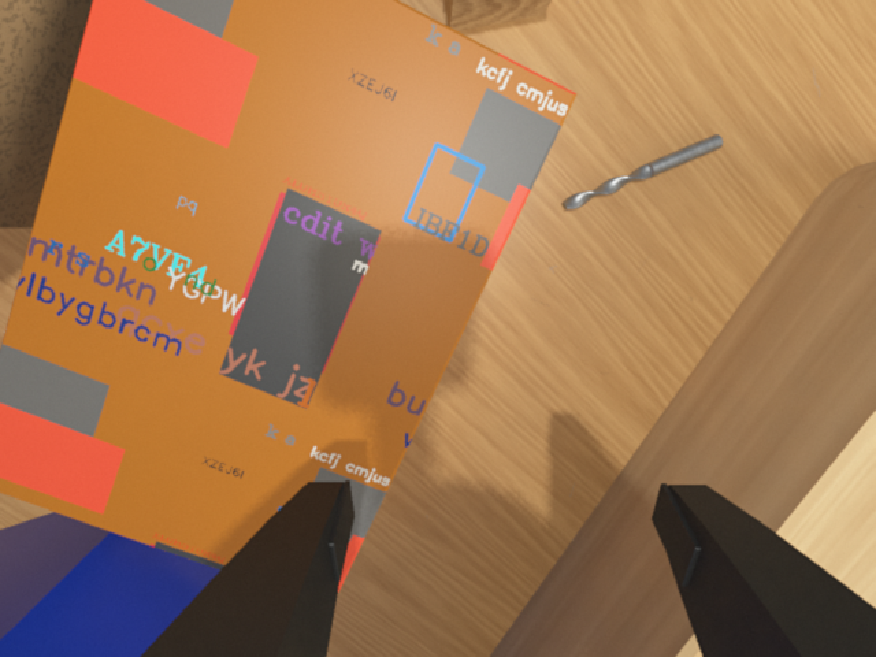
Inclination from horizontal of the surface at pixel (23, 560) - 90°
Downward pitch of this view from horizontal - 77°
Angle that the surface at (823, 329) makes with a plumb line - 0°
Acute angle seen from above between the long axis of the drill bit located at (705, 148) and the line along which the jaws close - 22°
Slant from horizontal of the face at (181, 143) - 0°
